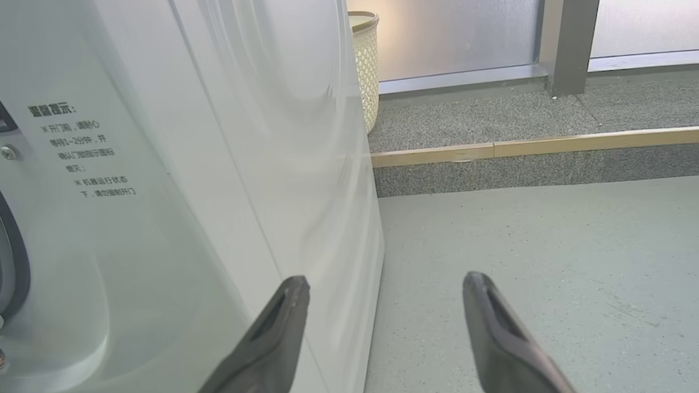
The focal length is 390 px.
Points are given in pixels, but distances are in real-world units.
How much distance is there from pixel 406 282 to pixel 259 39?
1.722 feet

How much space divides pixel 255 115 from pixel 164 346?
0.559ft

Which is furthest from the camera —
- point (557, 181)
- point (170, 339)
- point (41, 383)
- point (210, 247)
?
point (557, 181)

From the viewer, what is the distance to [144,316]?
25.6cm

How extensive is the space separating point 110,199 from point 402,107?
94.8 cm

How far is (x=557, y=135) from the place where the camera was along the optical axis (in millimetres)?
833

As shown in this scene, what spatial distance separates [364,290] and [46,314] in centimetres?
37.6

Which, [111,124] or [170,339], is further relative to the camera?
[170,339]

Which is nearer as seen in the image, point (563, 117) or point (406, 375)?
point (406, 375)

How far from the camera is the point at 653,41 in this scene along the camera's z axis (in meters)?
0.997

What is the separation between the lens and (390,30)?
1.094 meters

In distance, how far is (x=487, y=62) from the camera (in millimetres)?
1112

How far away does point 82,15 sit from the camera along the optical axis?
157 mm

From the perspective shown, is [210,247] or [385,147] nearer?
[210,247]

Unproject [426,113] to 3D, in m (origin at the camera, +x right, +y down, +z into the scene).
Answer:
(0.201, -0.217, 1.042)

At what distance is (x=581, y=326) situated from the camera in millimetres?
567

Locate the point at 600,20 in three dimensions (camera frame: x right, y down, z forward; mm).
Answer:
(649, -459, 991)

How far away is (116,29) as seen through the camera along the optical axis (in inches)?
6.47

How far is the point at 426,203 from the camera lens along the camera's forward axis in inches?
35.68

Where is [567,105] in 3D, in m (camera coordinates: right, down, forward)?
(0.534, -0.224, 0.938)

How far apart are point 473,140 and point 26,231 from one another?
798mm

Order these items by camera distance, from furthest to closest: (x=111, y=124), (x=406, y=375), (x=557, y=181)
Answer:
1. (x=557, y=181)
2. (x=406, y=375)
3. (x=111, y=124)

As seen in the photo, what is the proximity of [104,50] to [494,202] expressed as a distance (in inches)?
32.45
